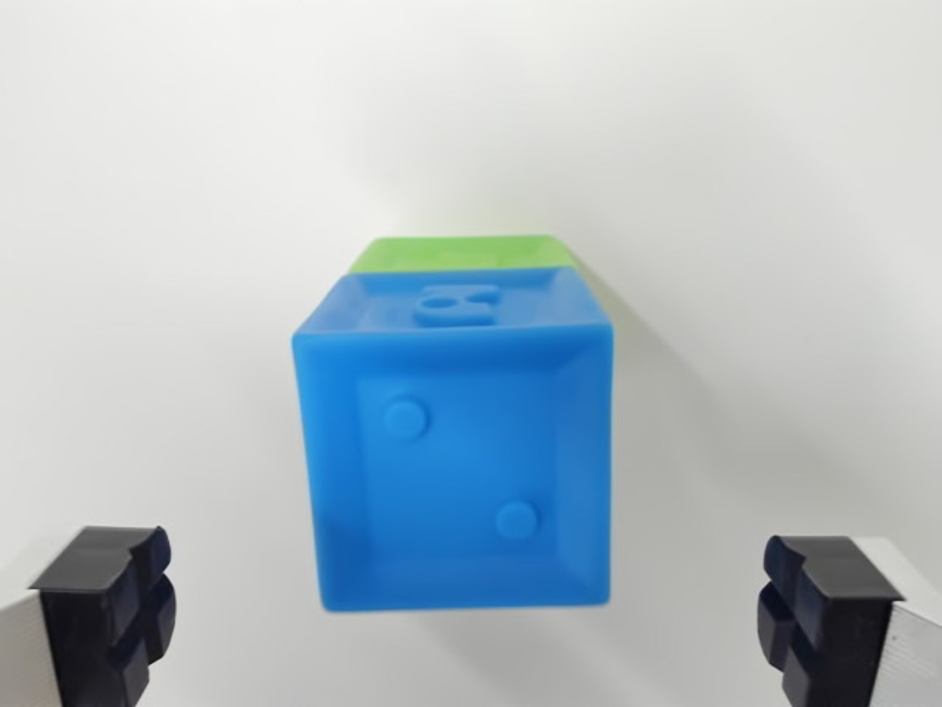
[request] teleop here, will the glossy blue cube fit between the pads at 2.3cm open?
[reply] no
